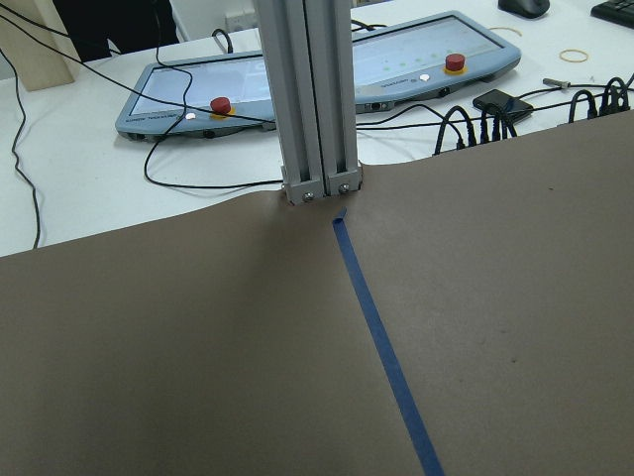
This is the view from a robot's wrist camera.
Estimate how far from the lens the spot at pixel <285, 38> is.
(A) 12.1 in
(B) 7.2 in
A
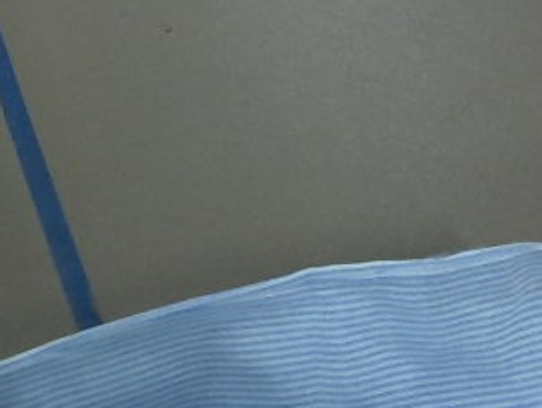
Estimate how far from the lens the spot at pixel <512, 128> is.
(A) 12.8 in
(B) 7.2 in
A
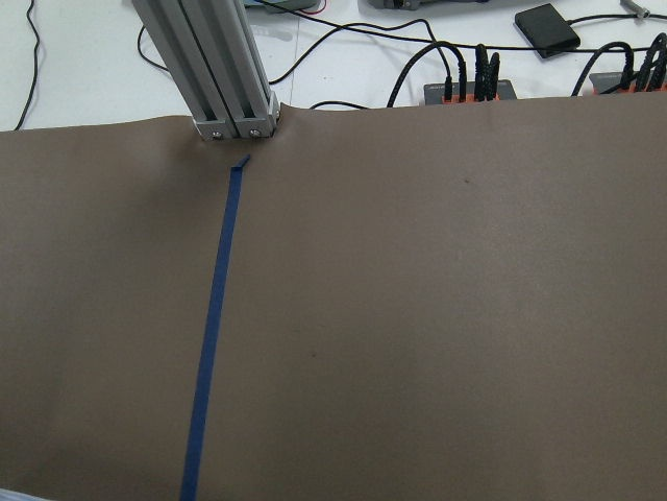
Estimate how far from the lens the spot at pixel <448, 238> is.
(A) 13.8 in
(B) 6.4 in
A
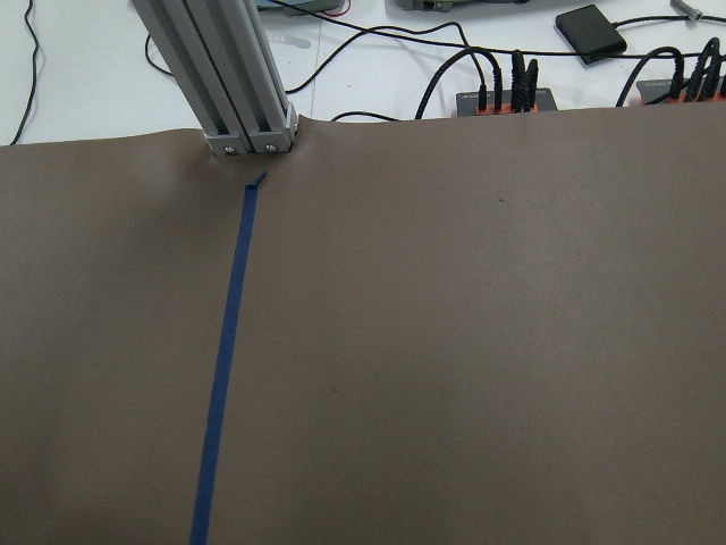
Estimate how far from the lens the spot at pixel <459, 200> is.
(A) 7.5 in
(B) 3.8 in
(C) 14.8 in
C
